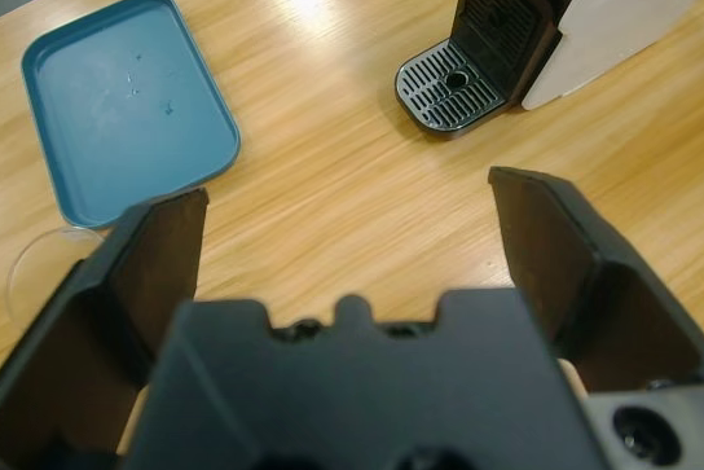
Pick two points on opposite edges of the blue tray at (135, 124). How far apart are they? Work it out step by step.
True span ≈ 17.0 cm
Opposite edges: (41, 145), (208, 70)
Span in the image = √((208 − 41)² + (145 − 70)²) = 183 px
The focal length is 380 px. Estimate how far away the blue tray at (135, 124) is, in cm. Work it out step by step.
Depth = focal length × true span ÷ span in the image = 380 × 17.0 ÷ 183 = 35.3 cm
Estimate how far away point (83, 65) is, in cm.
39.3
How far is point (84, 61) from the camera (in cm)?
39.5
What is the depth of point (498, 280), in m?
0.308
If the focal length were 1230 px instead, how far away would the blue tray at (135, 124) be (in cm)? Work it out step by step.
Depth = focal length × true span ÷ span in the image = 1230 × 17.0 ÷ 183 = 114.3 cm
